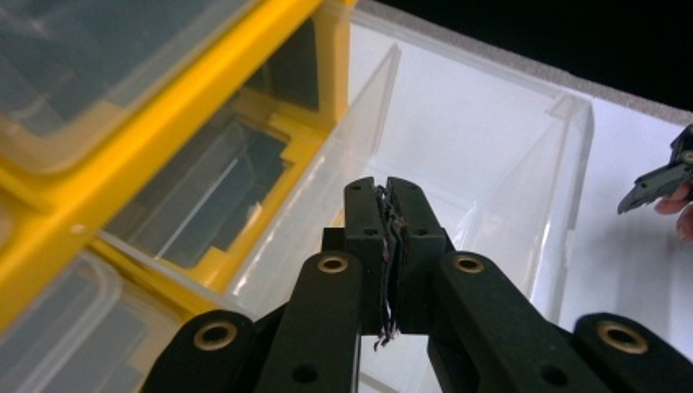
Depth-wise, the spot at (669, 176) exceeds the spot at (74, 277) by 0.13 m.
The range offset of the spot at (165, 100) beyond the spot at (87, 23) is 0.02 m.
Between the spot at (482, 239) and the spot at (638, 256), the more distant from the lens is the spot at (638, 256).
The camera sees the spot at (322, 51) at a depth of 0.16 m.
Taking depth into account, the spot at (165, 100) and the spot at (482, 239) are 0.14 m apart.
